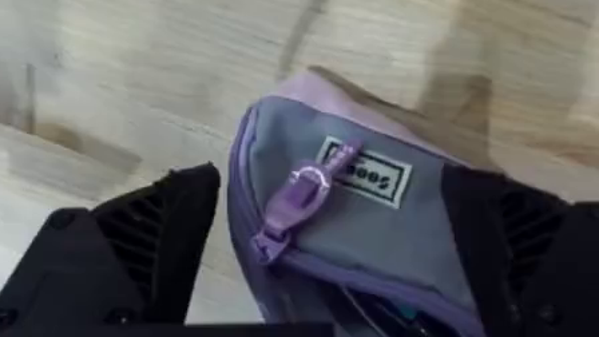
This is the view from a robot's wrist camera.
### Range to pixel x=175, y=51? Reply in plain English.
Roughly 27.2 centimetres.

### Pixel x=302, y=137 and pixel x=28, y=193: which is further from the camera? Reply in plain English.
That would be pixel x=28, y=193.

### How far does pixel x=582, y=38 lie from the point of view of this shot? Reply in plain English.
21.1 centimetres or so.

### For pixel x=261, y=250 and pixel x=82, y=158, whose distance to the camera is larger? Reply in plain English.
Pixel x=82, y=158 is more distant.

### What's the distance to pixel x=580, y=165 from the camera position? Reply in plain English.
About 22.9 centimetres from the camera.

